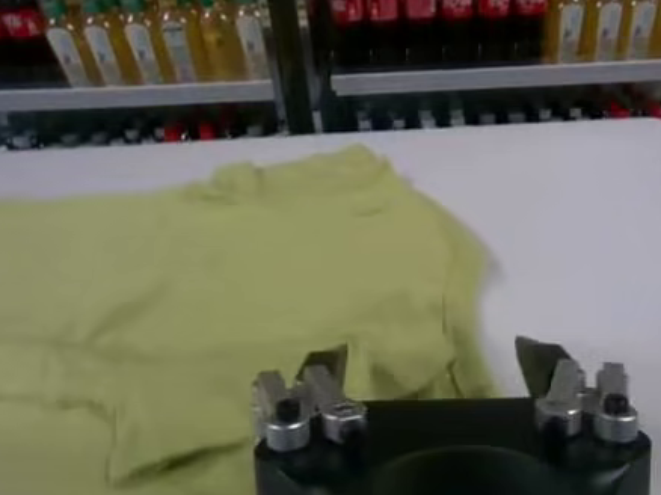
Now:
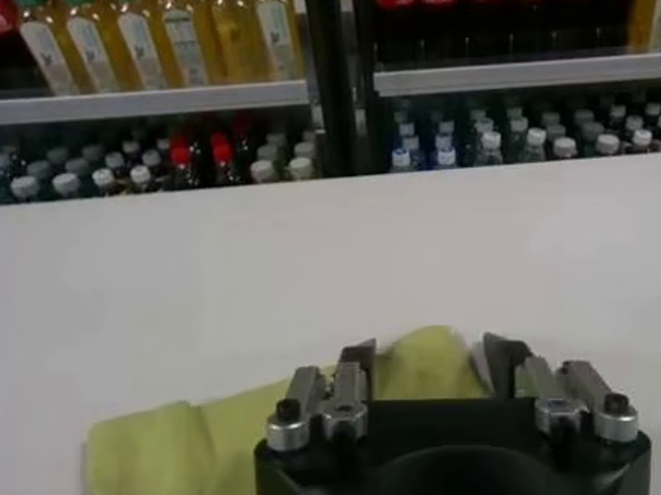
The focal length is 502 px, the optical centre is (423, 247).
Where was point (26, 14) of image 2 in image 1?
[52, 22]
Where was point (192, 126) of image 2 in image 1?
[183, 117]
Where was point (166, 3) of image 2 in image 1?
[164, 16]
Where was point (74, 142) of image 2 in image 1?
[85, 129]
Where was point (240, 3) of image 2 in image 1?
[223, 17]
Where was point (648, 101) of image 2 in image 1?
[571, 106]
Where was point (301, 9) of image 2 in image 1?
[267, 26]
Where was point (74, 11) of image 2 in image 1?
[90, 20]
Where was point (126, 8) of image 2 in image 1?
[131, 19]
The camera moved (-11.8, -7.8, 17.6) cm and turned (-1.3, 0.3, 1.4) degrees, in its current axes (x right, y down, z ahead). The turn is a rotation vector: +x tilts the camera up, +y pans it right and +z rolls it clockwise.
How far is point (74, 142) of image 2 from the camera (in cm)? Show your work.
In image 1: (85, 129)
Lens distortion: small
With the camera's turn undone = (85, 129) rotated by (1.3, -0.3, -1.4) degrees = (76, 125)
Parallax in y = 125 − 142 = -17 px
Pixels from centre = 125 − 247 = -122 px
Depth = (focal length × move down − pixels from centre × move ahead) / parallax = (502 × (-7.8) − (-122) × 17.6) / (-17) = (-3915.6 − (-2147.2)) / (-17) = -1768.4 / (-17) = 104.0 cm
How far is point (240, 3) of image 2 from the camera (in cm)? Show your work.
In image 1: (223, 17)
Lens distortion: small
With the camera's turn undone = (223, 17) rotated by (1.3, -0.3, -1.4) degrees = (212, 8)
Parallax in x = 212 − 240 = -28 px
Pixels from centre = 212 − 423 = -211 px
Depth = (focal length × move right − pixels from centre × move ahead) / parallax = (502 × (-11.8) − (-211) × 17.6) / (-28) = (-5923.6 − (-3713.6)) / (-28) = -2210 / (-28) = 78.9 cm
